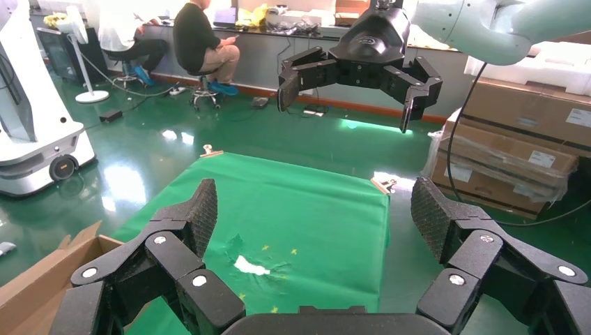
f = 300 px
Operator: the surface at (502,104) or the box at (38,273) nearer to camera
Robot: The box at (38,273)
Operator: Check whether the distance from the camera to the surface at (348,204) exceeds 40 cm. Return a boolean.
Robot: True
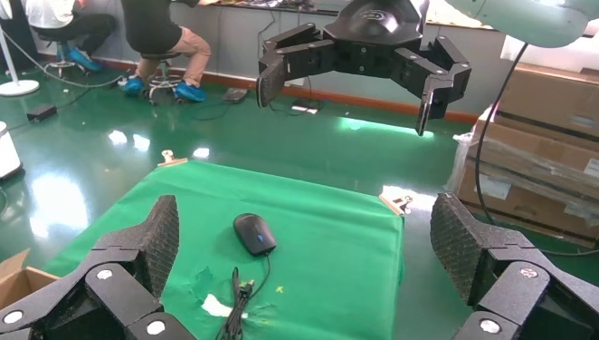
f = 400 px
Operator: the mouse at (253,233) or the surface at (566,155) nearer to camera
Robot: The mouse at (253,233)
Operator: Check whether the distance from the camera to the surface at (355,284) exceeds 87 cm. Return a boolean.
Robot: False
